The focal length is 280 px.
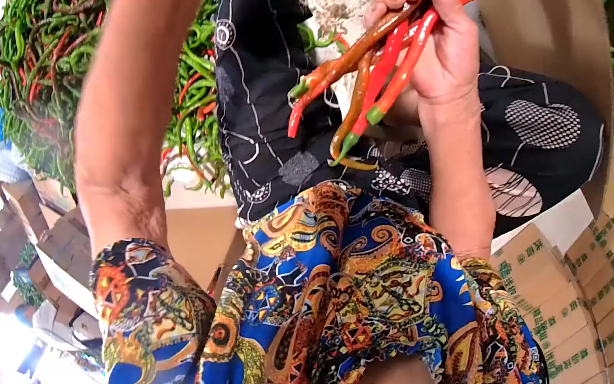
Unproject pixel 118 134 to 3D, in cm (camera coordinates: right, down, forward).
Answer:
(-13.4, -4.0, 16.4)

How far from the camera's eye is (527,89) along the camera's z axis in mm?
212

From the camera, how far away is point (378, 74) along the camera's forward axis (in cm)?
21.8

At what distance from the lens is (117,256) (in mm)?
166

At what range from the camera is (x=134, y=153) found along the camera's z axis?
0.595 feet

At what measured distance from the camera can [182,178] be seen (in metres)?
0.795

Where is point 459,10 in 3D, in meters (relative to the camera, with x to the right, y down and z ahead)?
(0.122, -0.140, 0.162)

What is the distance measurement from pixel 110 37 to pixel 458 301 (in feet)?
1.058

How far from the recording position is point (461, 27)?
171 millimetres

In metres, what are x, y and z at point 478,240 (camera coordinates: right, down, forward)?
(0.203, 0.060, 0.285)

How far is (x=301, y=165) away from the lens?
14.87 inches

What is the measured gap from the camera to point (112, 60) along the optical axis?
13.4 cm

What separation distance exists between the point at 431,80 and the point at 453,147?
0.070 metres

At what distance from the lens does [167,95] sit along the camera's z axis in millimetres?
188

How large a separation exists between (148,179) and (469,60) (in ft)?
0.959
